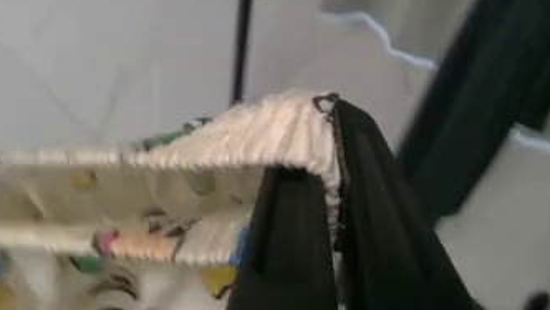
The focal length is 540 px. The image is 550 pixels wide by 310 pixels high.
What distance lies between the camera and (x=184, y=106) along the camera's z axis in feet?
4.27

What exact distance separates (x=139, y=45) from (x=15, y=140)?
39.7 centimetres

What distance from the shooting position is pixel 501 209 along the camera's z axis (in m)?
1.24

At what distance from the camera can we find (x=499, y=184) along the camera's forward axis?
1.28 m

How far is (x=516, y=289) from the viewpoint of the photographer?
3.689 feet

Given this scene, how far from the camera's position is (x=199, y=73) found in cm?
136.9

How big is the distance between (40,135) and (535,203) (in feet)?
3.78

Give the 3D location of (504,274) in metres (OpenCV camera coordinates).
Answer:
(0.487, 0.253, 1.142)

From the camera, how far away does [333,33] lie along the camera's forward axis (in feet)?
4.99

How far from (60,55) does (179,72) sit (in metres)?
0.30

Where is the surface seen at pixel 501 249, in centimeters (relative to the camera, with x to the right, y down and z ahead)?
(49.5, 20.6, 117.5)

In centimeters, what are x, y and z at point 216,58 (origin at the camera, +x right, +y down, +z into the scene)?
(-15.4, -25.4, 140.7)

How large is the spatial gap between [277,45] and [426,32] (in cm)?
40.2

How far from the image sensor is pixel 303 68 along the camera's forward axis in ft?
4.70

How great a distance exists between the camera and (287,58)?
1.44 m

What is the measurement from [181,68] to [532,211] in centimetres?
91.8

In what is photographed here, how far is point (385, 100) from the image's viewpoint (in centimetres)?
139.9

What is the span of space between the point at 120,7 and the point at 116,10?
0.02 metres
